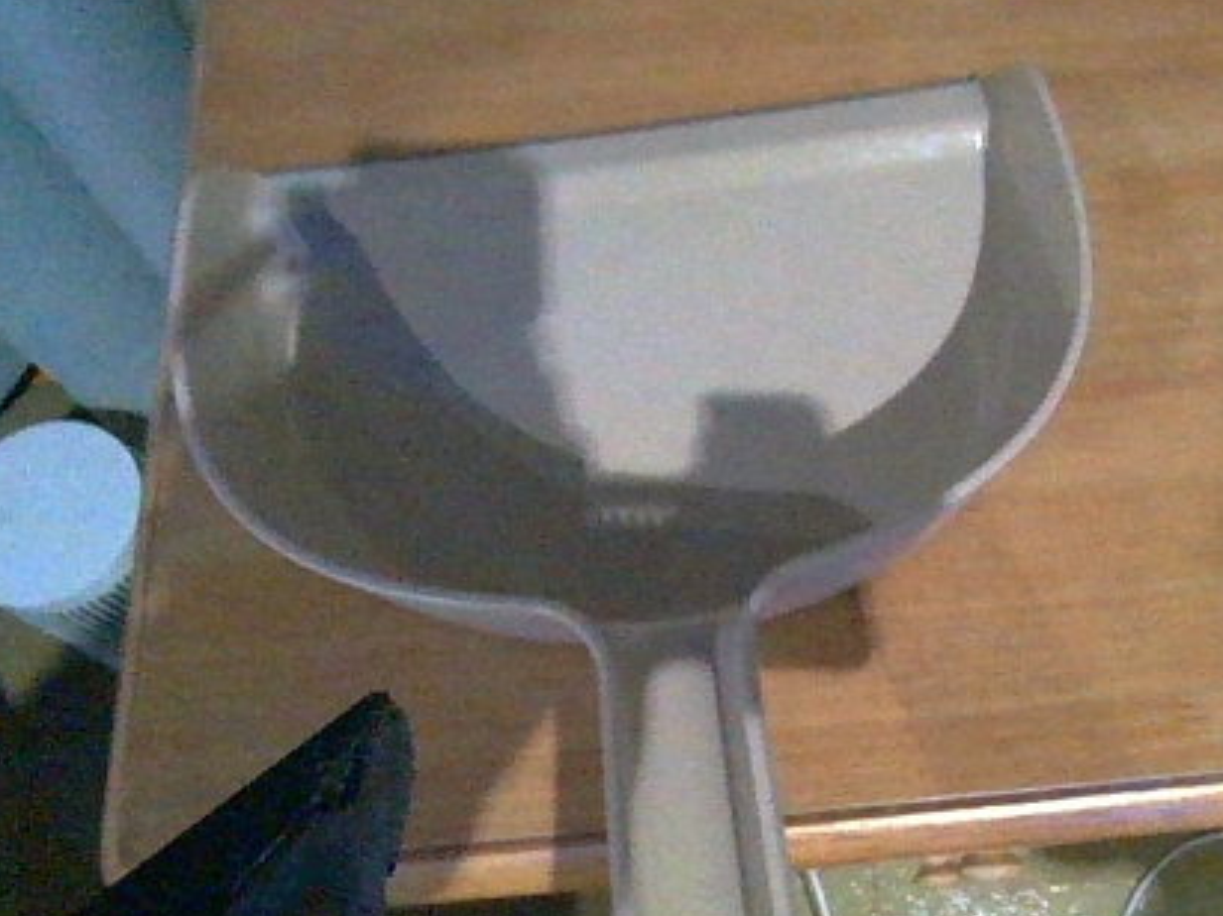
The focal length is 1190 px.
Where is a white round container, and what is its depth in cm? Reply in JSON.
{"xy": [43, 527], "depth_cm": 66.4}
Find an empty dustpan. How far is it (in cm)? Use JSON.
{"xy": [632, 364], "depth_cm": 32.9}
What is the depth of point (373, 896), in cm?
9.1
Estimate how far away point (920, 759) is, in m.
0.29
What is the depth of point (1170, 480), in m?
0.31
